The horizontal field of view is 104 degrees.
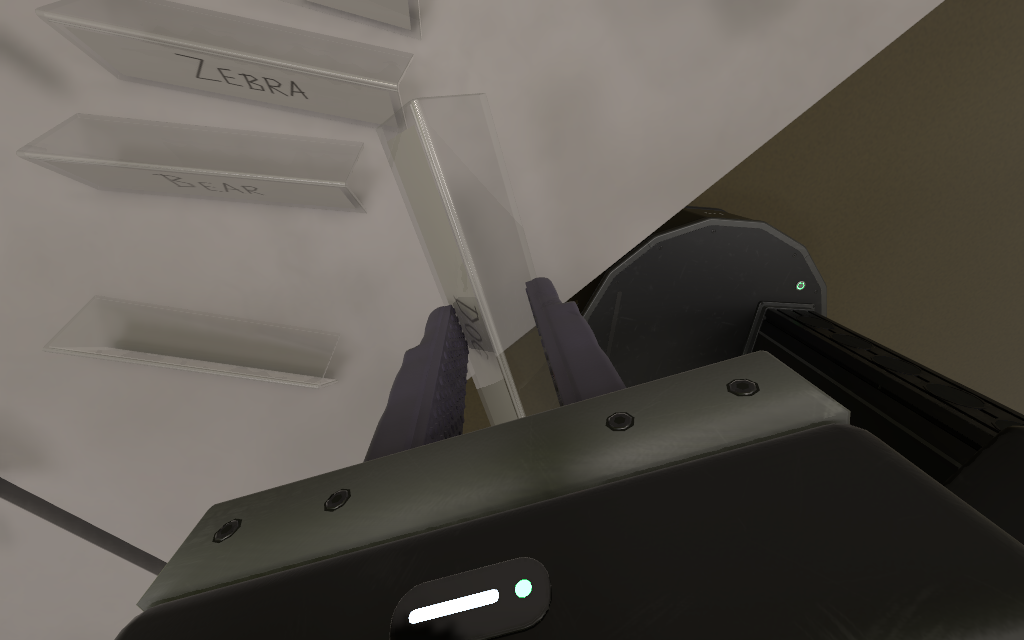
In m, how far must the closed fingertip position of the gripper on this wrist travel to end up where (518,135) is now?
0.15

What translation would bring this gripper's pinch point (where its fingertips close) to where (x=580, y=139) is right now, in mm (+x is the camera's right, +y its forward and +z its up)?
(55, 92, 123)

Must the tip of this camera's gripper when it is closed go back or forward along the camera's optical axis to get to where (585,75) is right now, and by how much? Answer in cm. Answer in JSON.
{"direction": "forward", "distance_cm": 7.7}

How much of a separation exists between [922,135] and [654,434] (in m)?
1.48

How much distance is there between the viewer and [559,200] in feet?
0.96

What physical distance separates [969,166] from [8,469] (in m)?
1.86

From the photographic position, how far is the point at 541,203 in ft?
0.96

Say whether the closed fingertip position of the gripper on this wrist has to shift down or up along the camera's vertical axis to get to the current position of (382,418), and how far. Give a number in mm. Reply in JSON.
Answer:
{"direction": "down", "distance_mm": 29}

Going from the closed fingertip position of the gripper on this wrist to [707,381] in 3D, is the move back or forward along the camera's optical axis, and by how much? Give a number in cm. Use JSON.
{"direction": "back", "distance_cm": 11.6}

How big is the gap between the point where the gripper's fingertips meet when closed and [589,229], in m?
0.15

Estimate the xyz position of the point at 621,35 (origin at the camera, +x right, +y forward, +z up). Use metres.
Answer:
(0.069, 0.256, 0.180)

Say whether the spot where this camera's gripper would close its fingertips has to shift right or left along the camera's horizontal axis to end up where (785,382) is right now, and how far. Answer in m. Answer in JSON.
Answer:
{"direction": "right", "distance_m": 0.051}

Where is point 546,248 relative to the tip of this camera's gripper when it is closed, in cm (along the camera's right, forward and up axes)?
(3.4, 12.1, 5.2)

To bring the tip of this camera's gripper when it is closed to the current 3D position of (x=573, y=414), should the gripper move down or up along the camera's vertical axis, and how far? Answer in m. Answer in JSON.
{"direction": "down", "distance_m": 0.019}

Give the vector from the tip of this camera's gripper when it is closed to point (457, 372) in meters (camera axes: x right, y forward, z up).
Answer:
(-0.013, -0.036, -0.021)

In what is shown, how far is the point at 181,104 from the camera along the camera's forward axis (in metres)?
0.26

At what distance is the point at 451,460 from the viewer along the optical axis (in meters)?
0.07

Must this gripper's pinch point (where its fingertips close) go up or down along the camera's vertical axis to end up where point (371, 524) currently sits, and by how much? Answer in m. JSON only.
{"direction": "down", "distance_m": 0.034}

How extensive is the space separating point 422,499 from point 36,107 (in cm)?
37.4

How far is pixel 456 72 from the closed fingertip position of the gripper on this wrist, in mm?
174
